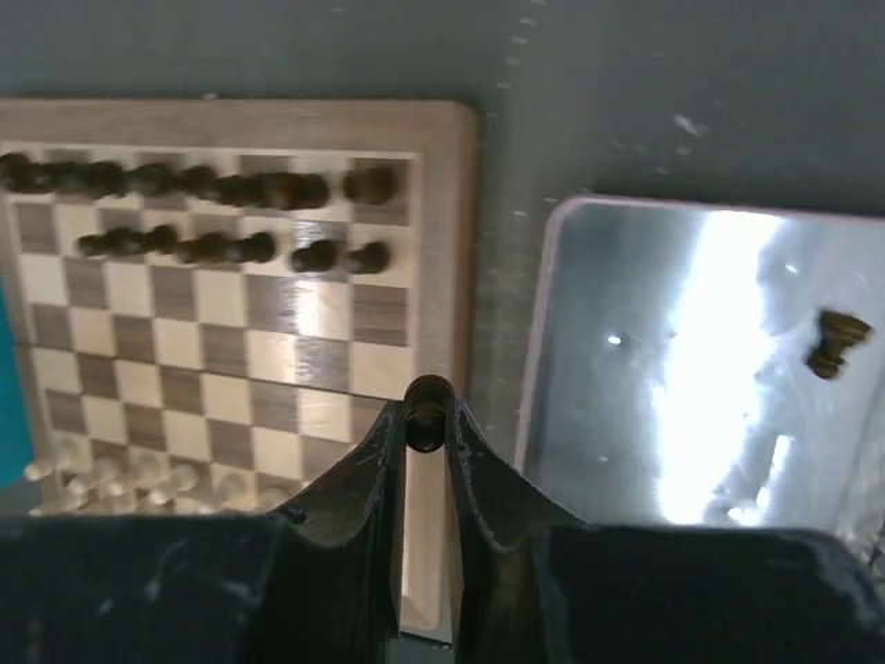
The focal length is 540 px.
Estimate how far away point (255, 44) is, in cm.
27.6
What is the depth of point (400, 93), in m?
0.264
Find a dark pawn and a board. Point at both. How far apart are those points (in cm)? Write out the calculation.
Dark pawn: at (369, 259), depth ≈ 25.3 cm
Board: at (250, 372), depth ≈ 29.8 cm
Offset across the image ≈ 9.1 cm
Depth offset = 29.8 − 25.3 = 4.5 cm
Total distance = √(offset across the image² + depth offset²) = √(9.1² + 4.5²) = 10.2 cm
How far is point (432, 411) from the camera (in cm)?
13.4
